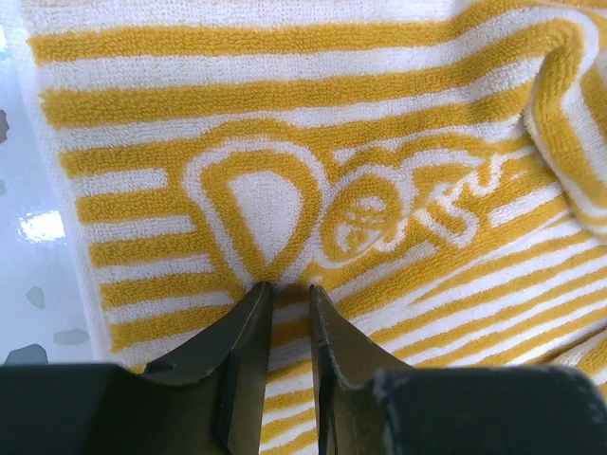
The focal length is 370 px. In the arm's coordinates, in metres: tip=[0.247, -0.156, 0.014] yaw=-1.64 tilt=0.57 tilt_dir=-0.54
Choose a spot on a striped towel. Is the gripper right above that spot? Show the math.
Striped towel: at (395, 154)
Going straight down, the gripper lands at: (288, 290)
Error right in the image: about 0.041 m
Error up in the image: about 0.053 m
Image right, in the arm's axes = (cos(yaw), sin(yaw)) = (cos(-1.64), sin(-1.64)) = (-0.069, -0.998)
Image up, in the arm's axes = (-sin(yaw), cos(yaw)) = (0.998, -0.069)
Move = error right * image right + error up * image up = 0.041 * (-0.069, -0.998) + 0.053 * (0.998, -0.069) = (0.050, -0.045) m
New position = tip + move = (0.247, -0.156) + (0.050, -0.045) = (0.297, -0.201) m
Distance to move = sqrt(0.050^2 + (-0.045)^2) = 0.067 m
Lined up (within 0.02 m)? 0.067 >= 0.02, so no
